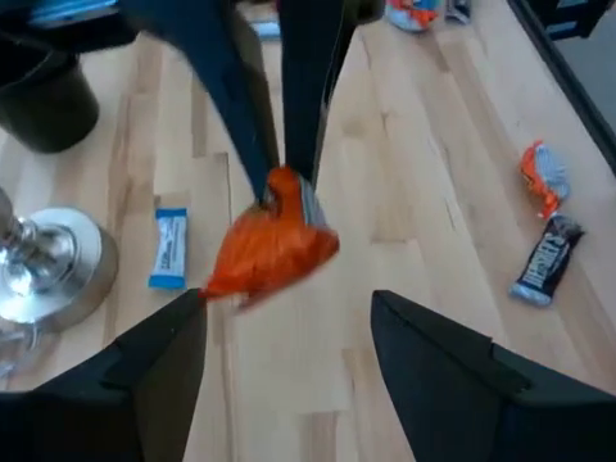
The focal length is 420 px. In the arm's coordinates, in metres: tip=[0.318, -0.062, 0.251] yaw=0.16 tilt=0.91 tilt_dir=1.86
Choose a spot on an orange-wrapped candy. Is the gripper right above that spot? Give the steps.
Orange-wrapped candy: at (279, 244)
Going straight down, the gripper lands at: (291, 307)
Error right in the image: about -0.001 m
Error up in the image: about 0.007 m
Image right, in the arm's axes = (cos(yaw), sin(yaw)) = (cos(0.16), sin(0.16)) = (0.987, 0.159)
Image up, in the arm's axes = (-sin(yaw), cos(yaw)) = (-0.159, 0.987)
Move = error right * image right + error up * image up = -0.001 * (0.987, 0.159) + 0.007 * (-0.159, 0.987) = (-0.002, 0.007) m
New position = tip + move = (0.318, -0.062) + (-0.002, 0.007) = (0.316, -0.055) m
Length of the move = sqrt((-0.002)^2 + 0.007^2) = 0.007 m
Lined up (within 0.02 m)? 0.007 < 0.02, so yes
